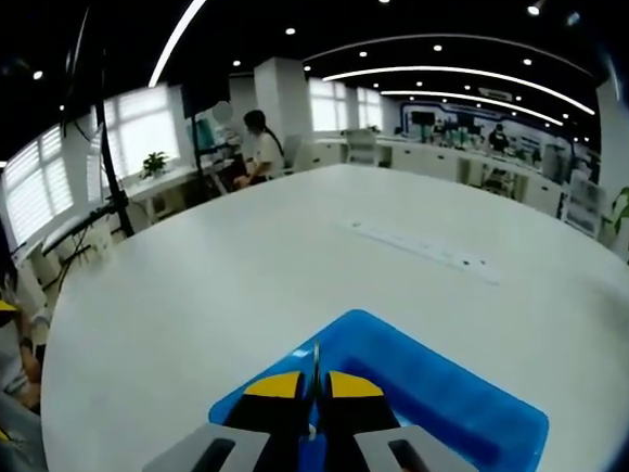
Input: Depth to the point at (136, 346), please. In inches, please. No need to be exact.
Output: Depth: 7 inches.
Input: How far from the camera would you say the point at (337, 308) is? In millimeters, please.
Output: 226 millimeters from the camera.
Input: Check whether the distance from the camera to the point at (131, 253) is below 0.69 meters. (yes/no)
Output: yes
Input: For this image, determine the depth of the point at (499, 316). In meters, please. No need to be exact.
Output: Its depth is about 0.18 meters.
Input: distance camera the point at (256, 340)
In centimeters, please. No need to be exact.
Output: 19 centimeters from the camera.
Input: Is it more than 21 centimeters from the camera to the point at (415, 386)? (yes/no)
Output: no
